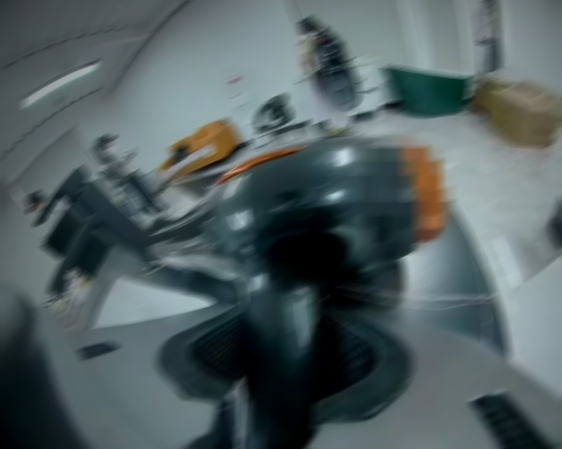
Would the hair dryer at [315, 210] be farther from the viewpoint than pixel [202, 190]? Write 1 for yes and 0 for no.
0
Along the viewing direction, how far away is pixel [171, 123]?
8.7 ft
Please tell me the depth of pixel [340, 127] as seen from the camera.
5.7 ft
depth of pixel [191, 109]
8.0 ft
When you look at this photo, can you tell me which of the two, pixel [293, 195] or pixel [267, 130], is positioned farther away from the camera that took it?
Pixel [267, 130]
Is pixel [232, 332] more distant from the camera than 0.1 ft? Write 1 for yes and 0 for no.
1
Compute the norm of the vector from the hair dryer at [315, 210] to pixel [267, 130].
7.1 ft
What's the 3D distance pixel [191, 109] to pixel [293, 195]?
11.6 ft
